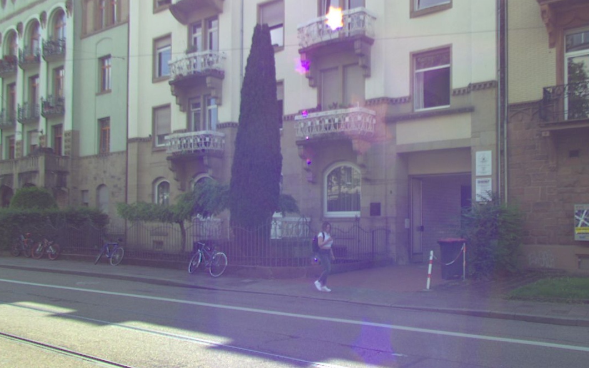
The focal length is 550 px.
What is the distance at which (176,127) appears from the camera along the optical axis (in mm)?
26921

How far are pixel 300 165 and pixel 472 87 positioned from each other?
298 inches

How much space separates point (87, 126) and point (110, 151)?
2.79m

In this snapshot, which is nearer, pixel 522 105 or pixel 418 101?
pixel 522 105

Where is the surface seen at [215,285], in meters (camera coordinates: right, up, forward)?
(-2.08, -2.60, 14.57)

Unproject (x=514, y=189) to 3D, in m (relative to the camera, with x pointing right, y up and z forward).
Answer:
(6.80, -0.17, 16.95)

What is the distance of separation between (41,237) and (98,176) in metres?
9.20

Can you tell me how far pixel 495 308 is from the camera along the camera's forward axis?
403 inches

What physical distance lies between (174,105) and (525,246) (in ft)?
59.9

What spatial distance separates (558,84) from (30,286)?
15657mm

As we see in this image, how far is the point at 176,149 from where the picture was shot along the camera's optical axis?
992 inches

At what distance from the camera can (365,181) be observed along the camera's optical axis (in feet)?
65.6

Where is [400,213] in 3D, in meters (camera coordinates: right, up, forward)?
(3.74, -1.04, 19.44)

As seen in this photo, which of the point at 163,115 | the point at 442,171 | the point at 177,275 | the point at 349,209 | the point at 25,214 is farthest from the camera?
the point at 163,115

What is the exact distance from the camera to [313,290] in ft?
43.4

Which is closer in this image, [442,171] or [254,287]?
[254,287]

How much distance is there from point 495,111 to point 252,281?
30.0 feet

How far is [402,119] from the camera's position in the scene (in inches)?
757

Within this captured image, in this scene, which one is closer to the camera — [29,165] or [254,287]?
[254,287]

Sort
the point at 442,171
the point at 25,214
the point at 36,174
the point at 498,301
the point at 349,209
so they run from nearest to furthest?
the point at 498,301
the point at 442,171
the point at 349,209
the point at 25,214
the point at 36,174

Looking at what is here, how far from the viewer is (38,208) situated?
26.9 m

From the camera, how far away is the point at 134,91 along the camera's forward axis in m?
29.5

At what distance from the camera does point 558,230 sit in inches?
634
